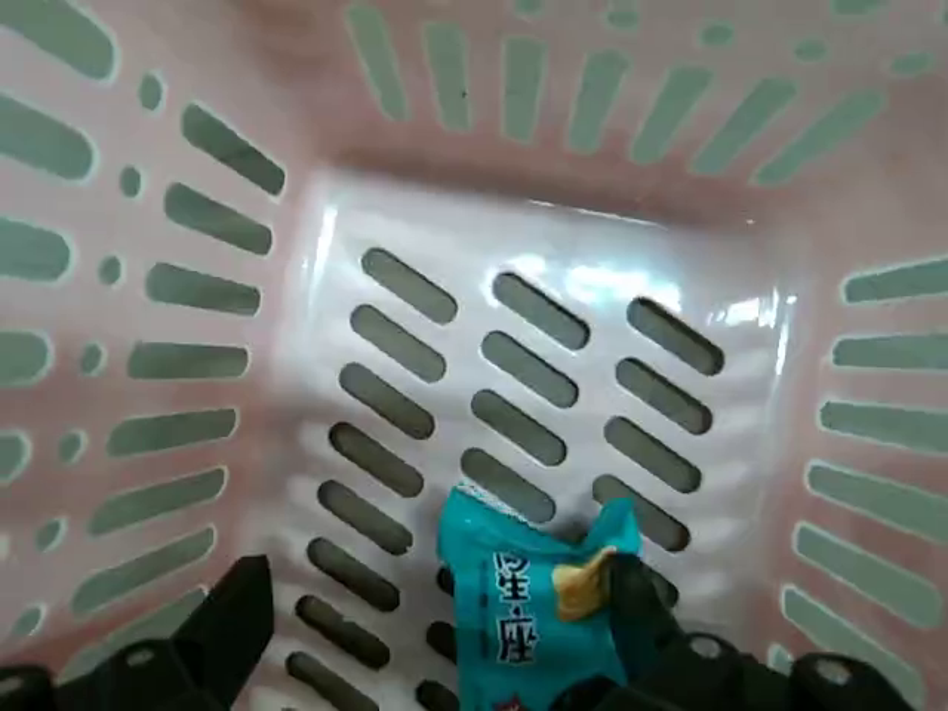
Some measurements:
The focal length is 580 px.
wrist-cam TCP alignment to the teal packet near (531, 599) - 2.3 cm right / 1.0 cm down.
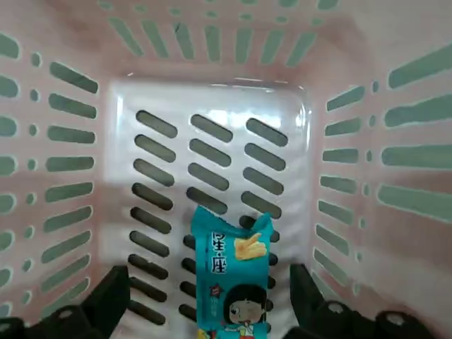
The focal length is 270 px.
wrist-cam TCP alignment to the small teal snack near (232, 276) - 1.2 cm right / 1.3 cm down.
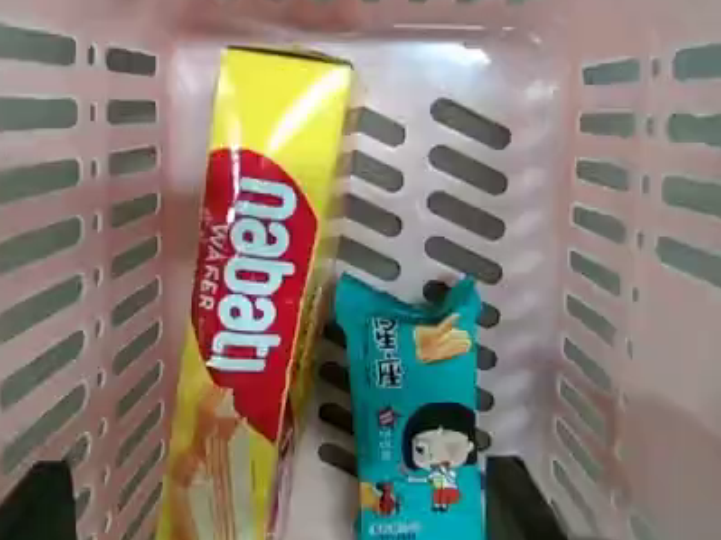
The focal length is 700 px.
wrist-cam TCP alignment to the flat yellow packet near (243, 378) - 1.4 cm left / 0.5 cm up.
